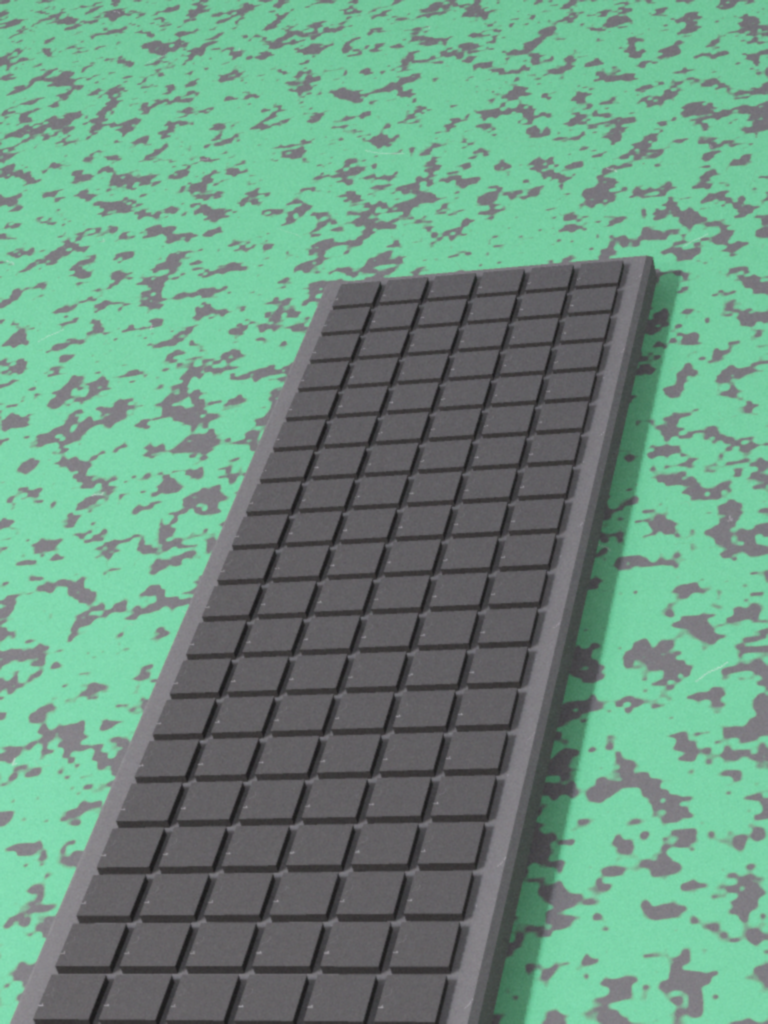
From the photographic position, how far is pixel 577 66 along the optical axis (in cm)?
109.0

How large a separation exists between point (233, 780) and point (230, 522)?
0.447ft

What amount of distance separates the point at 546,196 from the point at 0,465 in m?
0.253

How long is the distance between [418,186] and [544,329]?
0.572 ft

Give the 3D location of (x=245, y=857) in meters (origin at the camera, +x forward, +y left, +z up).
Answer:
(0.675, 0.039, -0.097)

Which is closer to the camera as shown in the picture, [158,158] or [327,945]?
[327,945]

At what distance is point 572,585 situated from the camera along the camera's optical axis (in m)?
0.752

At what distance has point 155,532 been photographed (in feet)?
2.795

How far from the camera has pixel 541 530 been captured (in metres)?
0.774

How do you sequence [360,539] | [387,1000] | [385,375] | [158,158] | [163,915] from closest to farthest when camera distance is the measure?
[387,1000] → [163,915] → [360,539] → [385,375] → [158,158]

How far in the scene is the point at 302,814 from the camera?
2.262ft

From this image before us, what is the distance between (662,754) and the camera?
69.8 cm

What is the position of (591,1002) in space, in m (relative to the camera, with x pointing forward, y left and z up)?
(0.626, -0.054, -0.127)

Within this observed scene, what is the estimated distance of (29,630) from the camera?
819 mm

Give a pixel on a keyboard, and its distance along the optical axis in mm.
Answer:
(366, 670), 733 mm

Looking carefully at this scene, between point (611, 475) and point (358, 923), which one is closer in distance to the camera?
point (358, 923)

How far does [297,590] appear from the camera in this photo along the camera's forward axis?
2.542 feet

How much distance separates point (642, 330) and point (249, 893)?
12.09 inches
